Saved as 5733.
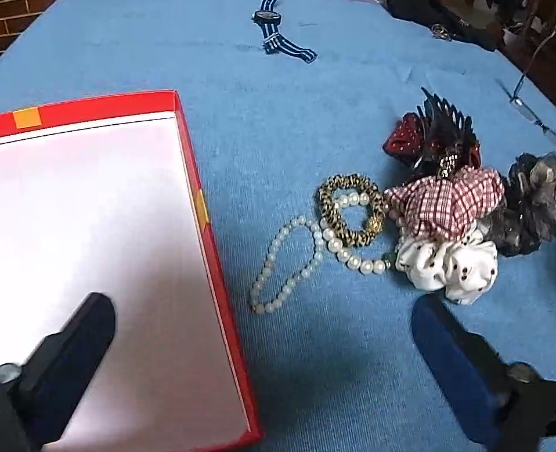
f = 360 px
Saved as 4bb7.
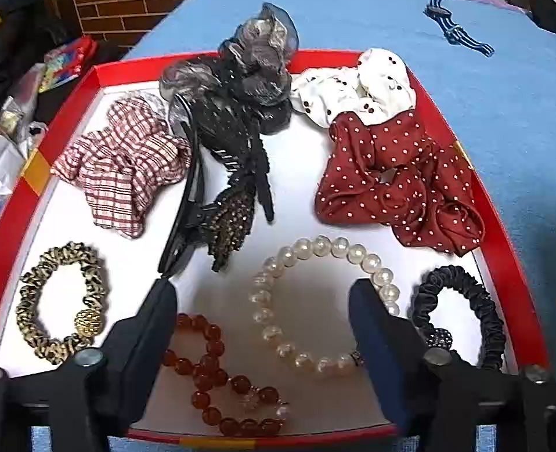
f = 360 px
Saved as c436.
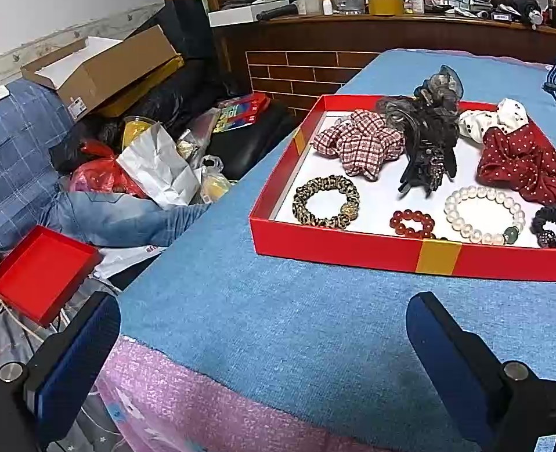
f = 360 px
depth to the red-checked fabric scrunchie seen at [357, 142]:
11.8in
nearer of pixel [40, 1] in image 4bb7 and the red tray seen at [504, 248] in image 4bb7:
the red tray seen at [504, 248] in image 4bb7
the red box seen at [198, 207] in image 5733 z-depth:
8.7in
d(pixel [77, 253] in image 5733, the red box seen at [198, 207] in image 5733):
3.4in
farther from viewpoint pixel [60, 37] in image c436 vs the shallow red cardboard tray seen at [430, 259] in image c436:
pixel [60, 37] in image c436
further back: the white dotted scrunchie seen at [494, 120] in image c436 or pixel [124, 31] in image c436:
pixel [124, 31] in image c436
